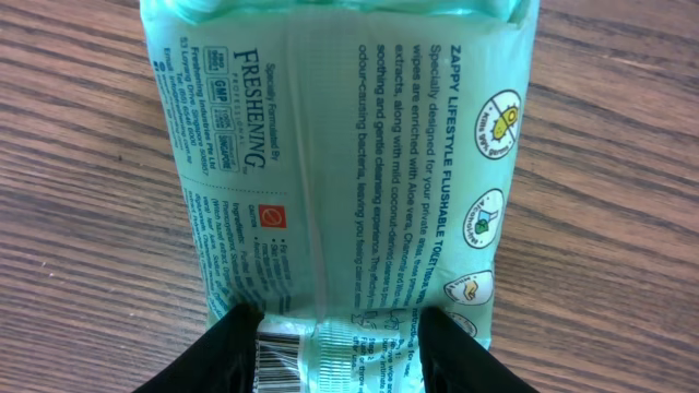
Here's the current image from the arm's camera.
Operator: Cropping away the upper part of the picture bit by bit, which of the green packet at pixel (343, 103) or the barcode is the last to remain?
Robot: The barcode
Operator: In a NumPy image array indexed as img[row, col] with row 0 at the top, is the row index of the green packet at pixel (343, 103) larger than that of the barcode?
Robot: No
